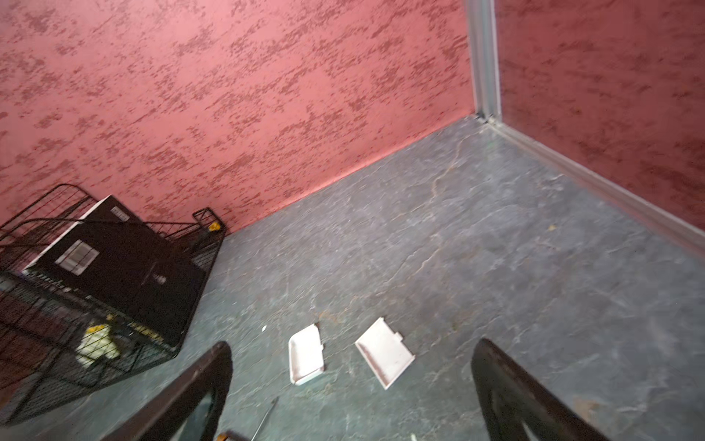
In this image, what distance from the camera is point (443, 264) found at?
30.5 centimetres

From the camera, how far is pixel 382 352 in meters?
0.262

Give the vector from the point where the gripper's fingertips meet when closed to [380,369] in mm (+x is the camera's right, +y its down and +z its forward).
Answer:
(34, 98, 159)

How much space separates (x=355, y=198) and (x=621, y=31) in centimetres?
38.2

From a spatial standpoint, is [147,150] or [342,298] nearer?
[342,298]

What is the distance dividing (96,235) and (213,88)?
28.6 centimetres

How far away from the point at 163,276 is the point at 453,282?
46.0 cm

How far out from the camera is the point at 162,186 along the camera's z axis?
0.547 metres

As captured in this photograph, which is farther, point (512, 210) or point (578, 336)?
point (512, 210)

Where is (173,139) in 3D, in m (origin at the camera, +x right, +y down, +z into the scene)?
(-0.348, -0.140, 0.493)

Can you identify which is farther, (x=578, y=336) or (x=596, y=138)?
(x=596, y=138)

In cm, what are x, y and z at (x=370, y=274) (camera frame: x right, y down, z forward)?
(3.1, 7.8, 34.2)

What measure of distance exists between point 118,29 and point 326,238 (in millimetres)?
450

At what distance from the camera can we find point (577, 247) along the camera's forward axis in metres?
0.253

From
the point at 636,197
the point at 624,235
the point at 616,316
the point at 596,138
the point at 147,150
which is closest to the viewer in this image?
the point at 616,316

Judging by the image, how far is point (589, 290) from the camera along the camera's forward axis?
224 mm

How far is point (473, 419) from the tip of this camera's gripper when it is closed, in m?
0.181

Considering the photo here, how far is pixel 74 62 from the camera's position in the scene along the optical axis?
0.404m

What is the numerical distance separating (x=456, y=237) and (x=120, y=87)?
0.598 metres

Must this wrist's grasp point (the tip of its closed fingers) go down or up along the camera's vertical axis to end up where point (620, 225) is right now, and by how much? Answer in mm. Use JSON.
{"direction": "up", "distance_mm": 40}

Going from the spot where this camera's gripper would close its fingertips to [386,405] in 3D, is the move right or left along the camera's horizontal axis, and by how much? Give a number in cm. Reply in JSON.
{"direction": "right", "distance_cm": 3.7}

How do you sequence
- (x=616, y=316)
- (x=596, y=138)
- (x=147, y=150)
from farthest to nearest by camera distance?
1. (x=147, y=150)
2. (x=596, y=138)
3. (x=616, y=316)

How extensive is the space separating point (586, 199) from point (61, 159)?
0.870 meters

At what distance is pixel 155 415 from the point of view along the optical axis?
2.49 inches

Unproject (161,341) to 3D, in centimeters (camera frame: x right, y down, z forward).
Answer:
(-29.2, 18.6, 38.7)

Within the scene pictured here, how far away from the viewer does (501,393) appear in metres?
0.075

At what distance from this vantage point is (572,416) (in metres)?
0.061
